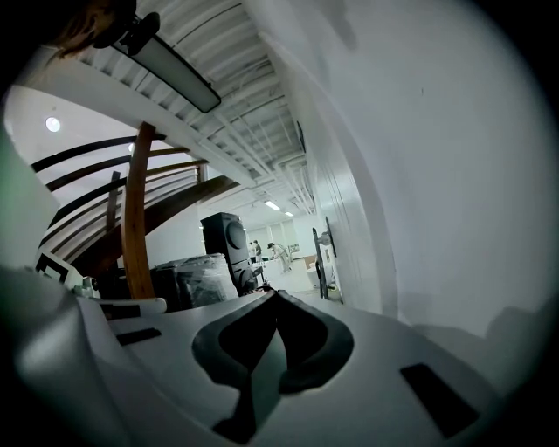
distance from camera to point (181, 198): 1.21m
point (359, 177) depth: 0.21m
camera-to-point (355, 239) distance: 0.38m
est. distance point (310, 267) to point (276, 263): 1.54m
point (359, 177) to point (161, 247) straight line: 3.00m
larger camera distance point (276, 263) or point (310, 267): point (276, 263)
